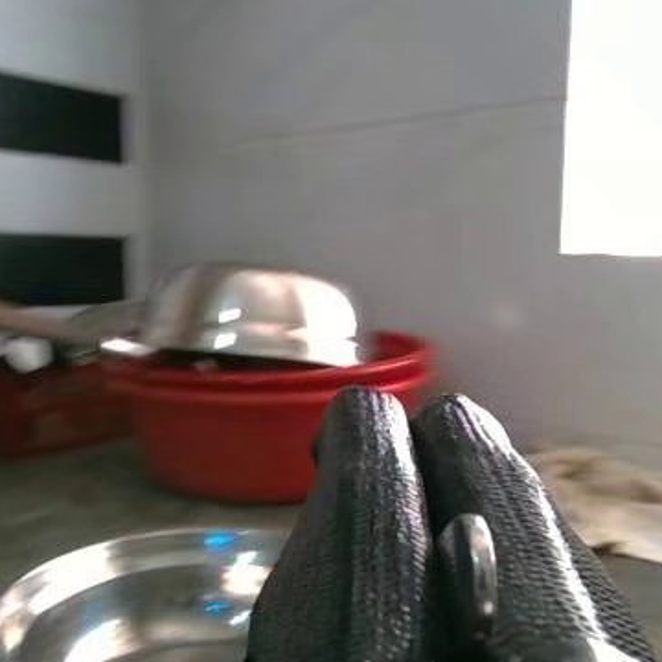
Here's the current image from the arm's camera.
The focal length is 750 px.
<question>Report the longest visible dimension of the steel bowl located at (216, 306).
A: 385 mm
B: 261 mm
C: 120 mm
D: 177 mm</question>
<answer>D</answer>
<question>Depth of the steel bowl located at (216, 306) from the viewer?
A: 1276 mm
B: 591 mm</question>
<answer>B</answer>
